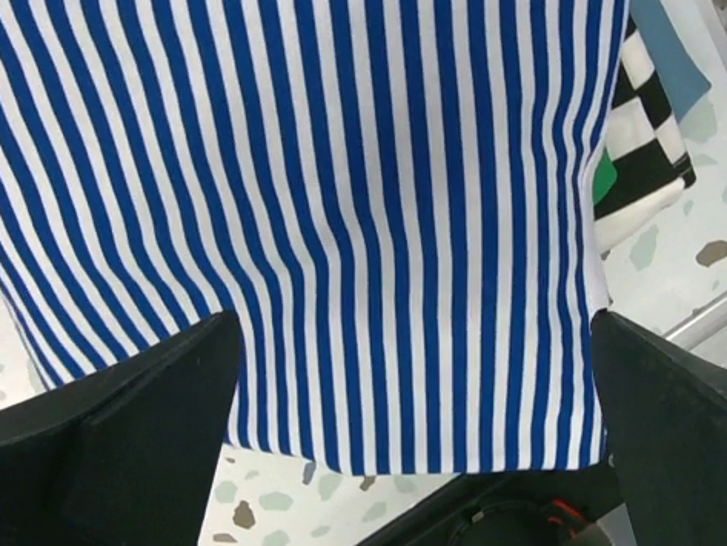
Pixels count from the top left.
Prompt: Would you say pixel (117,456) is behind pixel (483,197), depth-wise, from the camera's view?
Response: no

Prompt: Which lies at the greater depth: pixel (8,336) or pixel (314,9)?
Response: pixel (8,336)

